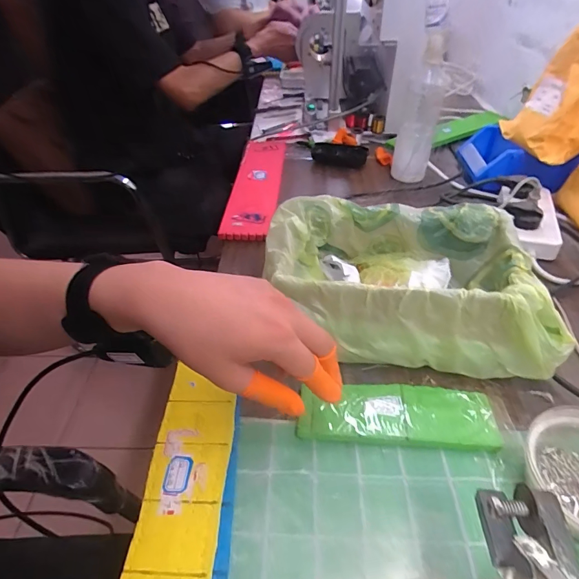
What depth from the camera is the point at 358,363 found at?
414 mm

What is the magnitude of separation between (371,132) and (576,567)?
2.611ft

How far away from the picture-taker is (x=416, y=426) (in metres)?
0.356

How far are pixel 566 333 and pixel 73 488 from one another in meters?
0.484

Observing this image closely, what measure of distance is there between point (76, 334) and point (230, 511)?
0.601ft

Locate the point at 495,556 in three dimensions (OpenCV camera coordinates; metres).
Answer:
(0.108, 0.140, 0.205)

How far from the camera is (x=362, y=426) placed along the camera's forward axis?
0.352 metres

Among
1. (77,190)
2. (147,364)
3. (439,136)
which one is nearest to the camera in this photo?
(147,364)

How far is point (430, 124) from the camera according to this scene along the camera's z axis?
66.8 cm

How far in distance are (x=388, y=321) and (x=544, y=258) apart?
0.315 meters

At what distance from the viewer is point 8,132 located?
1003 millimetres

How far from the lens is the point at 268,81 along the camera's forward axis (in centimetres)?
116.5

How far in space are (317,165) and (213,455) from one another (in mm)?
596

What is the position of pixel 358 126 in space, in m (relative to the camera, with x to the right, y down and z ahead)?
(0.148, -0.346, 0.836)

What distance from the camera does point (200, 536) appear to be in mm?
281

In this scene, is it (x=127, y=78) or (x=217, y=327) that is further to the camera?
(x=127, y=78)

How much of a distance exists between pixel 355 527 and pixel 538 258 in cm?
44.3

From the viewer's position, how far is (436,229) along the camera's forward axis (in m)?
0.437

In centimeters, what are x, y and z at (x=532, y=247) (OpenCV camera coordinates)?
(33.2, -5.8, 53.6)

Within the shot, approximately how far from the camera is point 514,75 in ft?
3.287

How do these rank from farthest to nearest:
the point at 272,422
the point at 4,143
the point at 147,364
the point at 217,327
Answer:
the point at 4,143 → the point at 272,422 → the point at 147,364 → the point at 217,327

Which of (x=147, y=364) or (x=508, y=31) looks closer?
(x=147, y=364)

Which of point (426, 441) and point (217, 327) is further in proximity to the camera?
point (426, 441)
